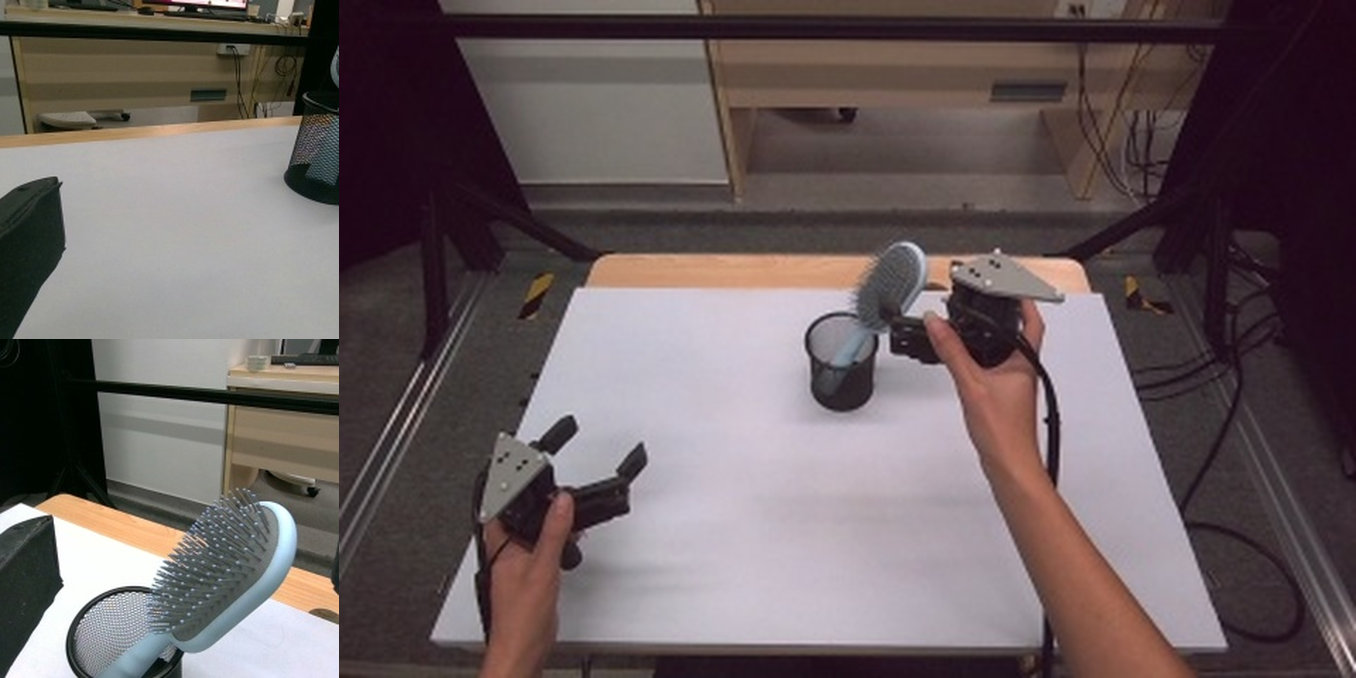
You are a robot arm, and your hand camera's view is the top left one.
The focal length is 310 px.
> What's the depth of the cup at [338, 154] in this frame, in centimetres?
About 29.4 centimetres.
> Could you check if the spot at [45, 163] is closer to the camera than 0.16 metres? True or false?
False.
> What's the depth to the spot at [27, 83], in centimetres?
About 128.5 centimetres.
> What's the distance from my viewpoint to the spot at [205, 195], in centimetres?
About 31.6 centimetres.
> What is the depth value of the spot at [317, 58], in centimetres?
About 137.1 centimetres.
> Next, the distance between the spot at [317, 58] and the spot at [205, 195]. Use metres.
About 1.339 metres.
